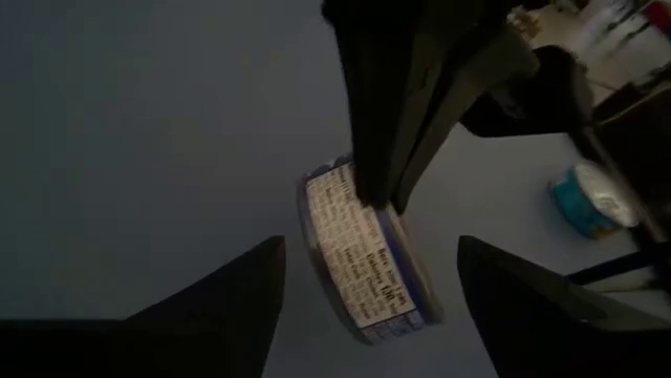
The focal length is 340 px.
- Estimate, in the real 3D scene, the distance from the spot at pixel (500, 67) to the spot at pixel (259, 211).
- 0.157 m
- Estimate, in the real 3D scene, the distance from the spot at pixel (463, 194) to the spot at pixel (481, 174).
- 0.047 m
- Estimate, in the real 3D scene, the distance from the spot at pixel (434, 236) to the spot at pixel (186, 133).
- 0.200 m
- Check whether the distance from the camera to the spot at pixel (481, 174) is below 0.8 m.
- Yes
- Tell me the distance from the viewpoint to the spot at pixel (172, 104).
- 0.238 m
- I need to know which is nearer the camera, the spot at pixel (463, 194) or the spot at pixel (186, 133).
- The spot at pixel (186, 133)
